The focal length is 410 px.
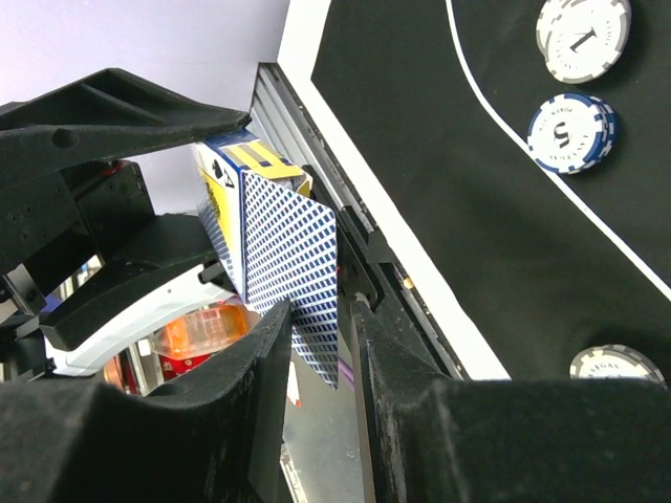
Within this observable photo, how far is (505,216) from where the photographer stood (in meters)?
0.277

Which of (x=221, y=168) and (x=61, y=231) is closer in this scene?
(x=221, y=168)

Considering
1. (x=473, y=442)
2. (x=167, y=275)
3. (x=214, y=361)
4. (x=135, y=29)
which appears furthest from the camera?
(x=135, y=29)

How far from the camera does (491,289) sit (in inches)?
11.73

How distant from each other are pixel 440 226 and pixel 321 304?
21.6cm

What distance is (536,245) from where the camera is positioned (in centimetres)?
26.1

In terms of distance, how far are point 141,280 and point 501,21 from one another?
10.49 inches

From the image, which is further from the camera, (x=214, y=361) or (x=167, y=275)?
(x=167, y=275)

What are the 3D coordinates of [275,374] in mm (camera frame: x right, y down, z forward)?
(-16, 31, 106)

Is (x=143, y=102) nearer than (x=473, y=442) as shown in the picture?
No

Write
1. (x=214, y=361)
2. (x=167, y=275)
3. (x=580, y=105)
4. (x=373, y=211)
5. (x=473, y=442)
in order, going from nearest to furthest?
1. (x=473, y=442)
2. (x=214, y=361)
3. (x=580, y=105)
4. (x=167, y=275)
5. (x=373, y=211)

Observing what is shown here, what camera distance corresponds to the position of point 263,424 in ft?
0.294

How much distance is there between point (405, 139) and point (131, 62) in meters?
0.383

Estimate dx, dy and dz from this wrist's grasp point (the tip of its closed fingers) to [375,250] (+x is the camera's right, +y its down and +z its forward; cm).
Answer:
(4.4, -2.2, 27.1)

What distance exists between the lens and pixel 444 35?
29.5 centimetres

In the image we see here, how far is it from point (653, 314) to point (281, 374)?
201mm

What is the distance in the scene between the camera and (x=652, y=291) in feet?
0.681

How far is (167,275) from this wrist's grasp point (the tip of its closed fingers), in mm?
123

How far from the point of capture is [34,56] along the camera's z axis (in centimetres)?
46.1

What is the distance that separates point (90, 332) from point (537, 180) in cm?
27.3

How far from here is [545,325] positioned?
0.868 feet

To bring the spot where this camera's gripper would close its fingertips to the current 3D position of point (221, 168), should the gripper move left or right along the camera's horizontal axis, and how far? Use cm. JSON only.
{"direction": "left", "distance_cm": 4.4}

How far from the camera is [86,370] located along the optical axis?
0.434 metres

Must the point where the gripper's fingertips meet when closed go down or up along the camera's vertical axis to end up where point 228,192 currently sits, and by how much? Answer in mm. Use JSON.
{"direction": "up", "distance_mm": 46}

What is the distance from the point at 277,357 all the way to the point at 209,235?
0.437ft

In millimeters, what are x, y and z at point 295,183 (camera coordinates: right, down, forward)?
(-17, -27, 161)

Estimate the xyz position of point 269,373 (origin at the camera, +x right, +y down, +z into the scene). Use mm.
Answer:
(-16, 28, 97)
